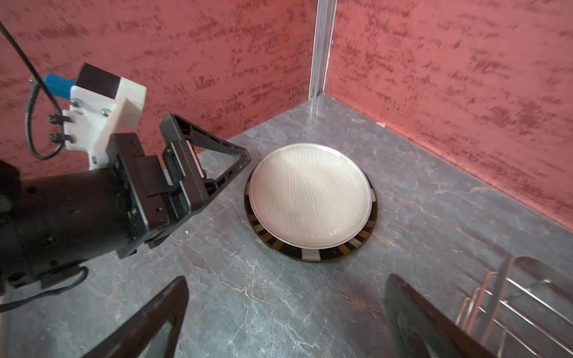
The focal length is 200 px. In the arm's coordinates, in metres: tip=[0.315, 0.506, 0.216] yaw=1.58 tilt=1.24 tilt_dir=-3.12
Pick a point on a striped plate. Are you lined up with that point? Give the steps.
Striped plate: pixel (311, 256)
Going straight down, the gripper lands at: (284, 345)
Error right in the image: about 0.039 m
Error up in the image: about 0.089 m
Image right, in the arm's axes = (cos(yaw), sin(yaw)) = (cos(1.58), sin(1.58)) = (-0.009, 1.000)
Image up, in the arm's axes = (-sin(yaw), cos(yaw)) = (-1.000, -0.009)
Move = error right * image right + error up * image up = 0.039 * (-0.009, 1.000) + 0.089 * (-1.000, -0.009) = (-0.089, 0.038) m
Target = tip + move = (0.315, 0.506) + (-0.089, 0.038) = (0.226, 0.544) m
Distance to move = sqrt((-0.089)^2 + 0.038^2) = 0.097 m
Lined up (within 0.02 m)? 0.097 >= 0.02, so no
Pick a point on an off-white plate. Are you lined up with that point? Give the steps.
Off-white plate: pixel (309, 195)
Going straight down, the gripper lands at: (284, 345)
Error right in the image: about 0.047 m
Error up in the image: about 0.192 m
Image right, in the arm's axes = (cos(yaw), sin(yaw)) = (cos(1.58), sin(1.58)) = (-0.009, 1.000)
Image up, in the arm's axes = (-sin(yaw), cos(yaw)) = (-1.000, -0.009)
Move = error right * image right + error up * image up = 0.047 * (-0.009, 1.000) + 0.192 * (-1.000, -0.009) = (-0.192, 0.045) m
Target = tip + move = (0.315, 0.506) + (-0.192, 0.045) = (0.123, 0.551) m
Distance to move = sqrt((-0.192)^2 + 0.045^2) = 0.197 m
Lined up (within 0.02 m)? 0.197 >= 0.02, so no
